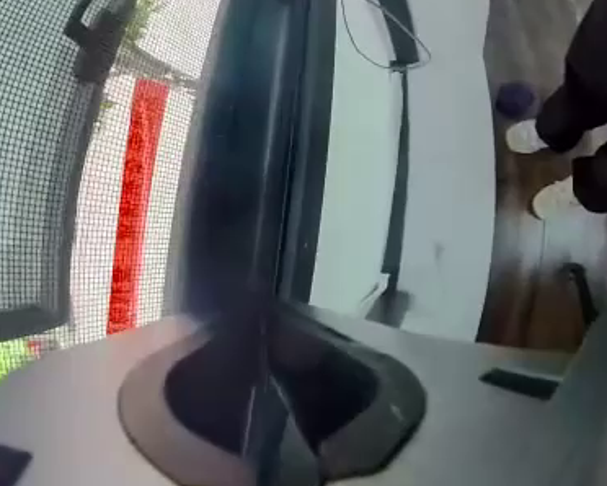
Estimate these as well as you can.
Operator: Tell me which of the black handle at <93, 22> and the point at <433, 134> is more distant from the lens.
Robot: It's the point at <433, 134>.
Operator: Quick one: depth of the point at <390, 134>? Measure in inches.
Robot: 32.6 in or so.
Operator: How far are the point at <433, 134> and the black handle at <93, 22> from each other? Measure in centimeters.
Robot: 99.7 cm
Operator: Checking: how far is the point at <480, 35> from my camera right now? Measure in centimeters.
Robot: About 57.7 cm.
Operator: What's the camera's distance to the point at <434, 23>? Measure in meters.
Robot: I'd say 0.557 m.
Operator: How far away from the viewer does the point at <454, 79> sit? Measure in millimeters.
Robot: That's 731 mm.
